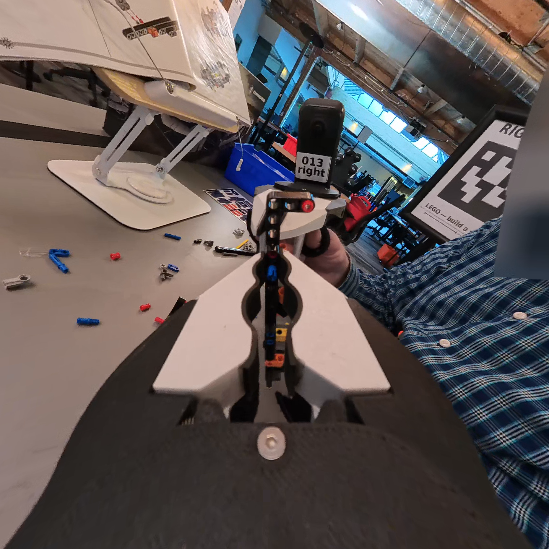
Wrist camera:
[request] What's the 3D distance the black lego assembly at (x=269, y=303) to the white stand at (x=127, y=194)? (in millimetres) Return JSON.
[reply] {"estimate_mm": 374}
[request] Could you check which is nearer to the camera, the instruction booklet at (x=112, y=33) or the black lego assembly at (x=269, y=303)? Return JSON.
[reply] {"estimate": "black lego assembly"}
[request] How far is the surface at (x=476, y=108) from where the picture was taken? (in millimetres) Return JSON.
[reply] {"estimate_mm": 3432}
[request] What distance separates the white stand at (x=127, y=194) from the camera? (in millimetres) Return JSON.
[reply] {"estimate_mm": 386}
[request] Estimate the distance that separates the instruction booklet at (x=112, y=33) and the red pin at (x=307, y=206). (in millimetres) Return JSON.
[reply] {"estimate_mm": 258}
